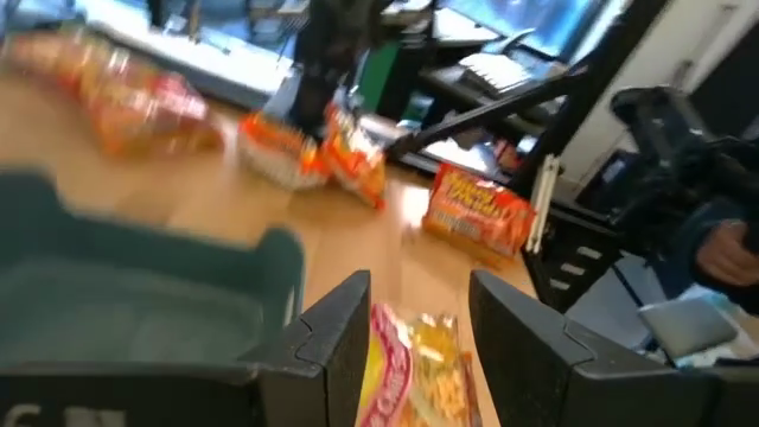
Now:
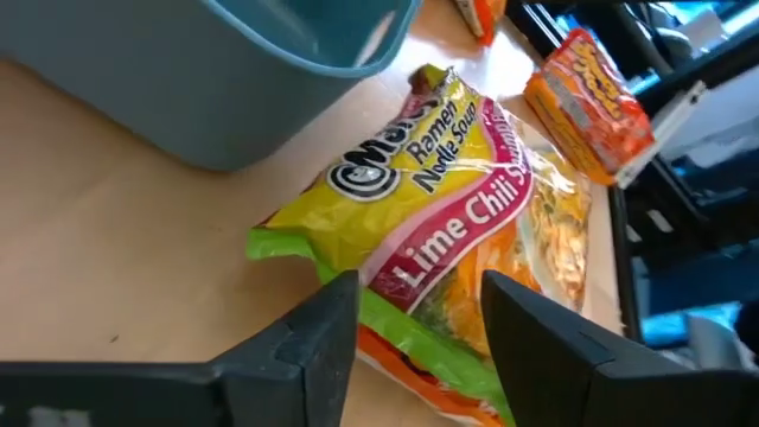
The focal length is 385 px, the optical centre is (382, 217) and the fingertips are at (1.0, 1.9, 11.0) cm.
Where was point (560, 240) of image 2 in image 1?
[440, 390]
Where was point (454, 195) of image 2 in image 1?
[369, 402]
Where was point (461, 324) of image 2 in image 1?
out of view
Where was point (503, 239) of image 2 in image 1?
[405, 413]
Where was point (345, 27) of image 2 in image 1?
[274, 287]
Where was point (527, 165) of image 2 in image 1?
[405, 349]
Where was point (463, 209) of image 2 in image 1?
[376, 409]
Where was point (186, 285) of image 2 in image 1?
out of view
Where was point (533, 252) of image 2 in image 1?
[425, 409]
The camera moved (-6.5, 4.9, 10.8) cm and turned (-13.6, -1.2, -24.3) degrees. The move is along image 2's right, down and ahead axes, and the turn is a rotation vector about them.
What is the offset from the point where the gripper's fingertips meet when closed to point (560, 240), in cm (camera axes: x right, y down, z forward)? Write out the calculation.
In image 1: (440, 390)
Lens distortion: small
Without the rotation = (440, 390) rotated by (13.6, 1.2, 24.3) degrees = (391, 301)
Parallax in x = 391 - 560 = -169 px
Pixels from centre = 391 - 382 = 9 px
Depth = (focal length × move right - pixels from centre × move ahead) / parallax = (385 × (-6.5) - 9 × 10.8) / (-169) = (-2502.5 - 97.2) / (-169) = -2599.7 / (-169) = 15.4 cm
Right of the camera = (x - centre x) × depth / focal length = (560 - 382) × 15.4 / 385 = 7.1 cm
Down from the camera = (y - centre y) × depth / focal length = (240 - 217) × 15.4 / 385 = 0.9 cm
Offset = (right, down, depth) - fingertips = (7.1, 0.9, 15.4) - (1.0, 1.9, 11.0) = (6.1, -1.0, 4.4) cm
Between the fingers? no
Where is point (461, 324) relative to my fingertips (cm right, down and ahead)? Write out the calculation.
In image 1: out of view, so can't triangulate
Depth by eye ≈ 11.6 cm
Right of the camera = (x - centre x) × depth / focal length = (461 - 382) × 11.6 / 385 = 2.4 cm
Down from the camera = (y - centre y) × depth / focal length = (324 - 217) × 11.6 / 385 = 3.2 cm
Offset = (right, down, depth) - fingertips = (2.4, 3.2, 11.6) - (1.0, 1.9, 11.0) = (1.4, 1.3, 0.6) cm
Between the fingers? maybe
